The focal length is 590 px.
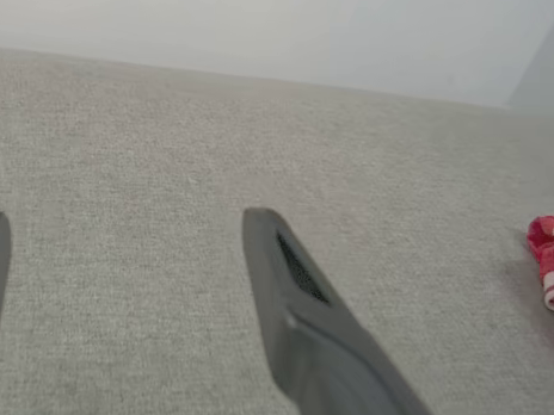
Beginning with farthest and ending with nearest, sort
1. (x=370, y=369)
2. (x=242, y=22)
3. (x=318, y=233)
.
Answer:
1. (x=242, y=22)
2. (x=318, y=233)
3. (x=370, y=369)

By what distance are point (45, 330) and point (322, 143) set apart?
219mm

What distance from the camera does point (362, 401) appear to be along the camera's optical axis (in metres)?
0.074

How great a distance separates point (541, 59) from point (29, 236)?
30.60 inches

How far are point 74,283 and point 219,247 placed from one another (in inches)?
2.72

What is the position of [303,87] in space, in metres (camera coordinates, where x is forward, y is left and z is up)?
(0.446, -0.020, 0.089)

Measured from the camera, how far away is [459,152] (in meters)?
0.423

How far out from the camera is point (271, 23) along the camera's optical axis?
65.1cm

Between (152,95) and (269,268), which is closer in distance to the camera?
(269,268)

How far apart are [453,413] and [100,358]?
0.132 m

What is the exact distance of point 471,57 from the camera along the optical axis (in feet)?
2.597

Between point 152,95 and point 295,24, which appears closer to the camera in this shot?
point 152,95

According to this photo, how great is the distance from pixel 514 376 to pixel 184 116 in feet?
0.686

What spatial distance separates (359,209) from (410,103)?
177 millimetres

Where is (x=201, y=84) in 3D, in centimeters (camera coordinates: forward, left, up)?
(40.3, 5.1, 8.5)

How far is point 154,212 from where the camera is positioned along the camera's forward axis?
275 mm

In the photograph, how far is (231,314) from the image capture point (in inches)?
9.57

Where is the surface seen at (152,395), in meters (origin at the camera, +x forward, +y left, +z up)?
(0.204, 0.042, -0.064)

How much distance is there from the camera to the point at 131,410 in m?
0.198

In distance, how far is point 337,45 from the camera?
70.2 centimetres

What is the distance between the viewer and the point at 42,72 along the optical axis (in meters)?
0.360

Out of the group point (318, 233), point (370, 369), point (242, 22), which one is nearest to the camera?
point (370, 369)
